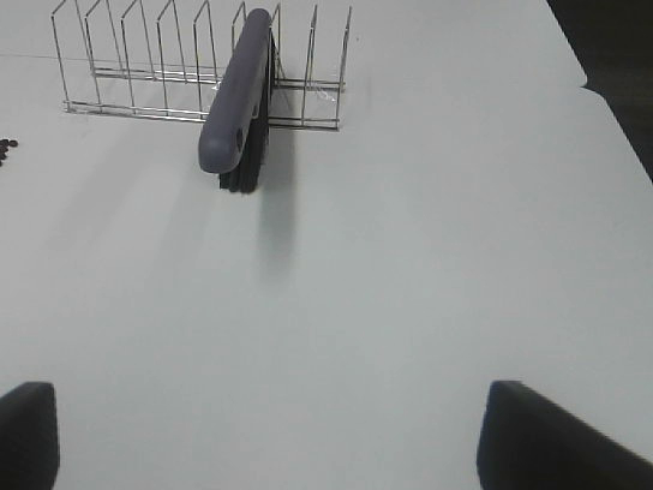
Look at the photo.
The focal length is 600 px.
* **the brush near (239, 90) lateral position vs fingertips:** 15 mm to the left
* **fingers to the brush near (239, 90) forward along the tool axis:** 384 mm
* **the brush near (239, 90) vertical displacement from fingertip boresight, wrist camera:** 34 mm up
